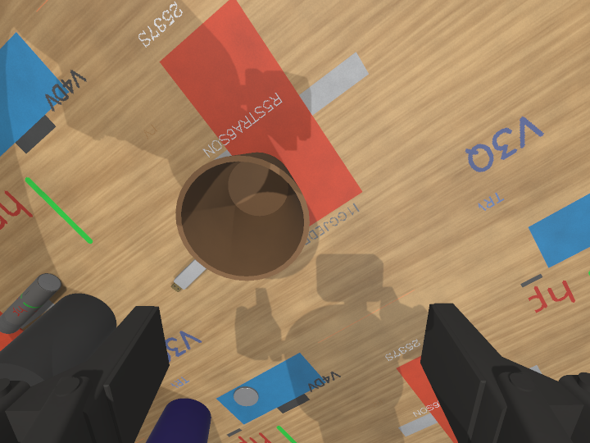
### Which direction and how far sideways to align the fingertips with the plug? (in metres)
0.087 meters left

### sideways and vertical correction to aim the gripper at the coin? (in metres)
0.047 meters left and 0.205 meters down

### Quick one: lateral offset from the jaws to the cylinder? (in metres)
0.172 meters left

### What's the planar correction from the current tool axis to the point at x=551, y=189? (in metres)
0.194 meters right and 0.007 meters up

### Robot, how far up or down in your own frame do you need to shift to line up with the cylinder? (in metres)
0.094 meters down

